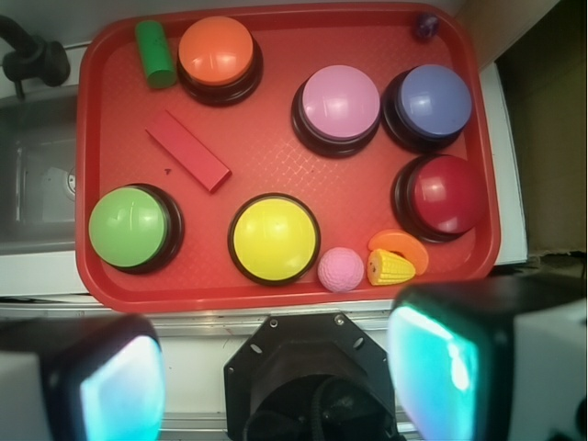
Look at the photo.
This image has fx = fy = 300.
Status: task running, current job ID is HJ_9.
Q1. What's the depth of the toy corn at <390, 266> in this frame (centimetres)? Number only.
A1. 28

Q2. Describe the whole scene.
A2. A red tray holds six round buttons with black bases, in orange, pink, blue, red, yellow and green. Around them are a green cylinder, a long red block, a pink ball, a toy piece of corn, an orange piece and a small dark purple object. A sink and tap are on the left, and parts of the gripper show at the bottom.

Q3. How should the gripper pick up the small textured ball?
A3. Grip it gently around its sides.

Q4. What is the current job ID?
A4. The current job ID is HJ_9.

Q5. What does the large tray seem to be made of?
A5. Probably hard plastic.

